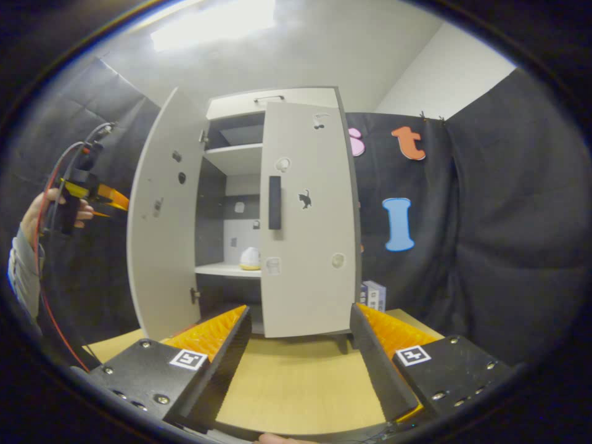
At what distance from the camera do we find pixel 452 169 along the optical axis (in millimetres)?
855

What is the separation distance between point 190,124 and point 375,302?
862mm

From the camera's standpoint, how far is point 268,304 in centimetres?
45.0

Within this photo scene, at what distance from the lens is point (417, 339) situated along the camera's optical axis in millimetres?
76

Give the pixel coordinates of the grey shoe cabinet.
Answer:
(272, 102)

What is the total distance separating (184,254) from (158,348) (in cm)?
51.1

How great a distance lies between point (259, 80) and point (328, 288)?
7.639 ft

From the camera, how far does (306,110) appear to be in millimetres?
569

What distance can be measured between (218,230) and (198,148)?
390 mm

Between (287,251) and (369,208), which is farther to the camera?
(369,208)

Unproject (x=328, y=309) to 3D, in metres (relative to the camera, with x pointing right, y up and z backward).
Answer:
(0.087, -0.262, -0.469)

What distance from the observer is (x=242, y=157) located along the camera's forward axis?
70.3 centimetres

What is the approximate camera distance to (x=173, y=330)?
1.199ft

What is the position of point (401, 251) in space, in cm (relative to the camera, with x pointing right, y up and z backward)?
(53.6, -16.7, -89.7)

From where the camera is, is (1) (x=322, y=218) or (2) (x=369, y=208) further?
(2) (x=369, y=208)

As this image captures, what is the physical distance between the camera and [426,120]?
94.1 cm

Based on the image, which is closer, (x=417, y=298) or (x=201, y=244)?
(x=201, y=244)

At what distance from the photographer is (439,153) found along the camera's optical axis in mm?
887
